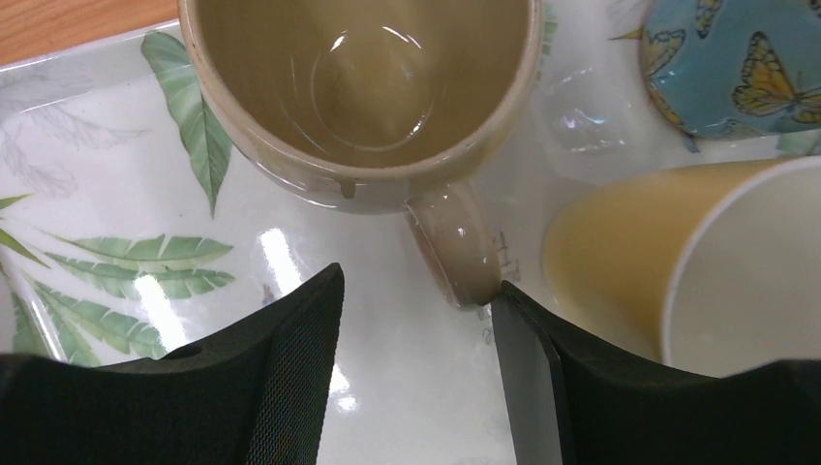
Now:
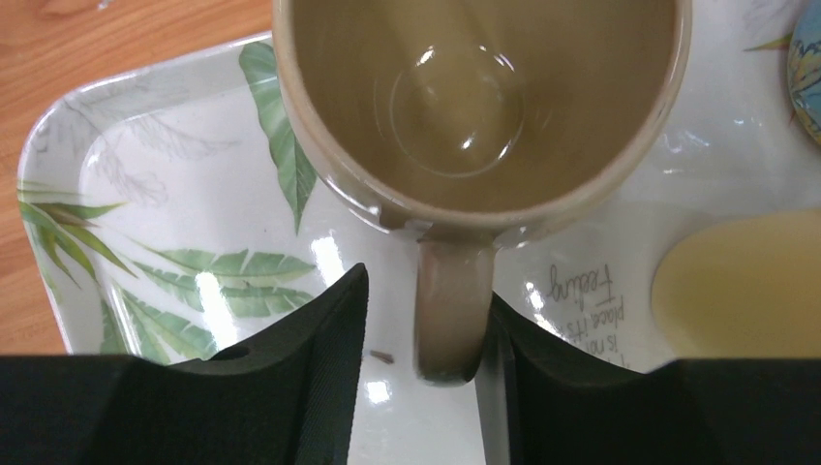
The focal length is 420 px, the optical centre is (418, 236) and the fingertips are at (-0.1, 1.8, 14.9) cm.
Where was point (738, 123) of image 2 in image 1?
[608, 100]
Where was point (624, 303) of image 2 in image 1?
[520, 267]
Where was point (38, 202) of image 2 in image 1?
out of view
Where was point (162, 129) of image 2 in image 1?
[66, 118]
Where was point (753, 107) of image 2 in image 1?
[619, 87]
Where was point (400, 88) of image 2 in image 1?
[318, 74]
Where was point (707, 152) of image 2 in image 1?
[592, 127]
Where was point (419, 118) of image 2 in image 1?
[341, 100]
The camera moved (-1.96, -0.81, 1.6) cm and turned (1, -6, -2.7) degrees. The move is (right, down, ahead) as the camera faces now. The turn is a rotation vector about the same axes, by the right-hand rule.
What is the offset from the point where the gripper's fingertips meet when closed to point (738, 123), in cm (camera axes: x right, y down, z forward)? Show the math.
In image 1: (608, 100)
Lens distortion: small
Without the rotation = (608, 100) rotated by (-1, 6, 2.7) degrees = (669, 111)
Shift in x = 669 - 738 = -69 px
Pixels from centre = 669 - 418 = 251 px
Depth = (focal length × move right - pixels from centre × move ahead) / shift = (420 × (-1.96) - 251 × 1.6) / (-69) = (-823.2 - 401.6) / (-69) = -1224.8 / (-69) = 17.8 cm
Right of the camera ≈ 13.8 cm
Down from the camera ≈ -4.9 cm
Offset = (right, down, depth) - fingertips = (13.8, -4.9, 17.8) - (-0.1, 1.8, 14.9) = (13.9, -6.7, 2.9) cm
If I closed now, would that point be between the fingertips? no
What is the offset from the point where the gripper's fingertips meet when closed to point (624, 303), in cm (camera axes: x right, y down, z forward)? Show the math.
In image 1: (520, 267)
Lens distortion: small
Without the rotation = (520, 267) rotated by (-1, 6, 2.7) degrees = (566, 281)
Shift in x = 566 - 624 = -58 px
Pixels from centre = 566 - 418 = 148 px
Depth = (focal length × move right - pixels from centre × move ahead) / shift = (420 × (-1.96) - 148 × 1.6) / (-58) = (-823.2 - 236.8) / (-58) = -1060 / (-58) = 18.3 cm
Right of the camera = (x - centre x) × depth / focal length = (624 - 418) × 18.3 / 420 = 9.0 cm
Down from the camera = (y - centre y) × depth / focal length = (303 - 236) × 18.3 / 420 = 2.9 cm
Offset = (right, down, depth) - fingertips = (9.0, 2.9, 18.3) - (-0.1, 1.8, 14.9) = (9.1, 1.1, 3.4) cm
If I closed now, would that point be between the fingertips? no
